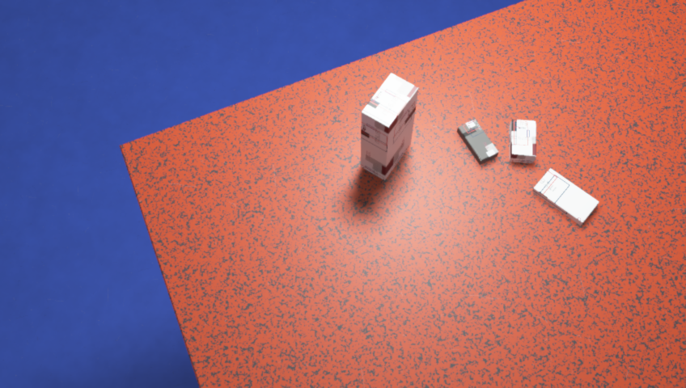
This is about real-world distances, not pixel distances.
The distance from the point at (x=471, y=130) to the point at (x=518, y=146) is 6.9 centimetres.
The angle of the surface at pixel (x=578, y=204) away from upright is 90°.
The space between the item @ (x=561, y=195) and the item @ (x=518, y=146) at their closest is 2.4 centimetres.
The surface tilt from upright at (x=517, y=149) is 89°.
